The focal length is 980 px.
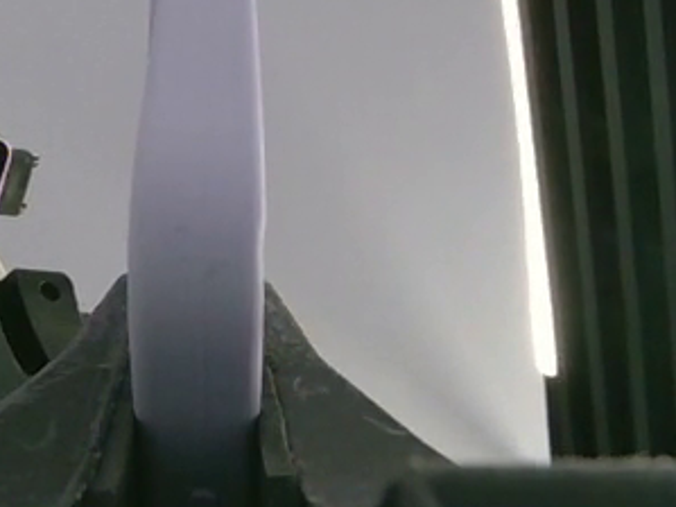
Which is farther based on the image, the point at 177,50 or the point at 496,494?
the point at 177,50

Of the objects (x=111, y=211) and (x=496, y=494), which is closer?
(x=496, y=494)

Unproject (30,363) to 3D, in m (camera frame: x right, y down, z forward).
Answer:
(-0.089, 0.031, 0.274)

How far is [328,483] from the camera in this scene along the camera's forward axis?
0.073m

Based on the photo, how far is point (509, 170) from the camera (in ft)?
3.366

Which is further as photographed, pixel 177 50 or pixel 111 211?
pixel 111 211

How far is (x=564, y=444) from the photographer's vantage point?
3.187 metres

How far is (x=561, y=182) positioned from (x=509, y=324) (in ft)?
5.958

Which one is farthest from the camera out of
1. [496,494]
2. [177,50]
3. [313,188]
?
[313,188]

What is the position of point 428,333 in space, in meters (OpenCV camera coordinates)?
(0.088, 0.080, 1.020)

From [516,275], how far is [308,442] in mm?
990

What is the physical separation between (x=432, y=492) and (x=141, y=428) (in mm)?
60

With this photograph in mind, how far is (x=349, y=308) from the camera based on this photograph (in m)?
0.971

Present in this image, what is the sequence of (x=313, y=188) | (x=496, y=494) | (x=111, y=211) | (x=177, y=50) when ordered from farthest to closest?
(x=313, y=188)
(x=111, y=211)
(x=177, y=50)
(x=496, y=494)

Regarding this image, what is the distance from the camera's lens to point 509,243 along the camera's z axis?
3.424 ft

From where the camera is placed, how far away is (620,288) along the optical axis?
274.6 cm

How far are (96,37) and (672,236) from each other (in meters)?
1.981

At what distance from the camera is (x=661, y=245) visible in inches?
101.85

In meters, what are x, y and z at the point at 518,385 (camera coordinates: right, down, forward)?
(0.188, 0.139, 1.088)

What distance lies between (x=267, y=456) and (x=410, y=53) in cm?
89.3

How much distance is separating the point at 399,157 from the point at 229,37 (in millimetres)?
867

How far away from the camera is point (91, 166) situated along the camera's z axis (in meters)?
0.825

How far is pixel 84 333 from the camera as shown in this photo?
113 millimetres
